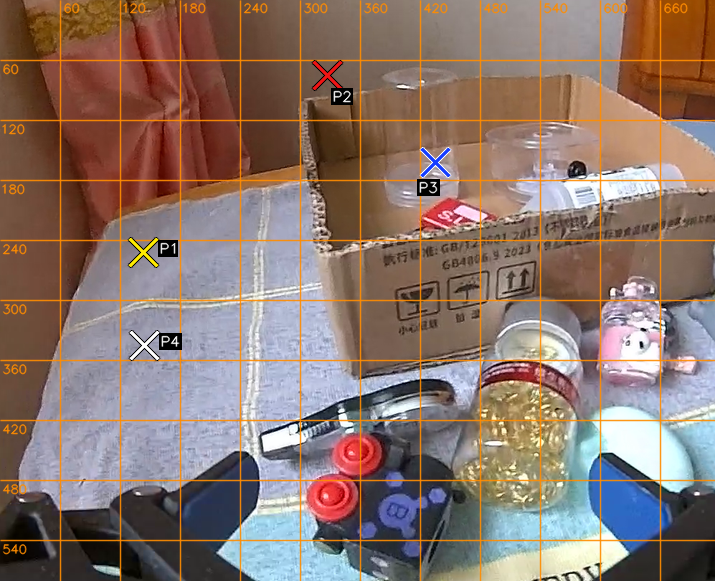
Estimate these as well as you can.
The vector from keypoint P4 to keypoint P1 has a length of 11 centimeters.
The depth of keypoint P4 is 30 centimeters.
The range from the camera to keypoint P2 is 92 centimeters.
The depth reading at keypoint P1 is 39 centimeters.
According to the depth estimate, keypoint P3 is 36 centimeters from the camera.
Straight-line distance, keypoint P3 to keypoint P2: 65 centimeters.
